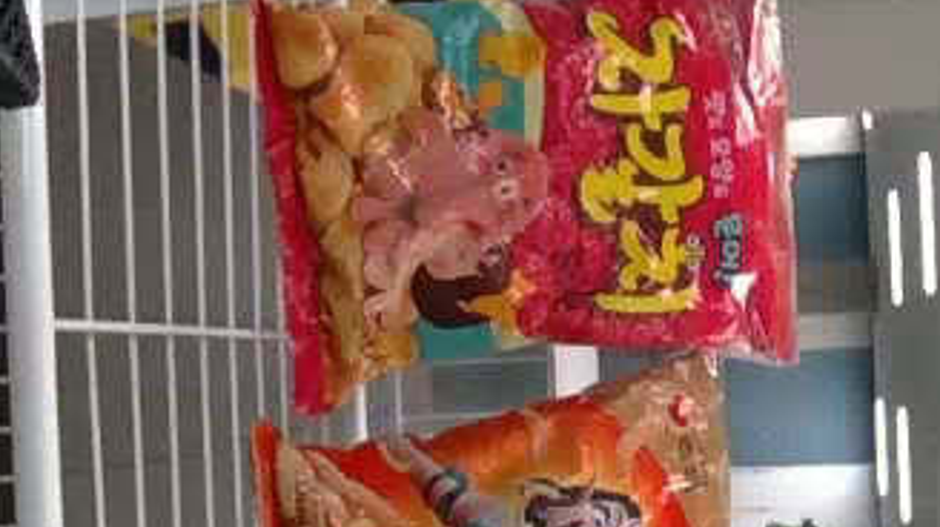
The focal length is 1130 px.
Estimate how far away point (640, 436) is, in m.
0.46
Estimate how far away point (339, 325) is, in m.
0.45
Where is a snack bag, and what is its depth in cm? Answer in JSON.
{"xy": [508, 173], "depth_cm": 44.4}
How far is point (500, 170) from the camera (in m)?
0.44
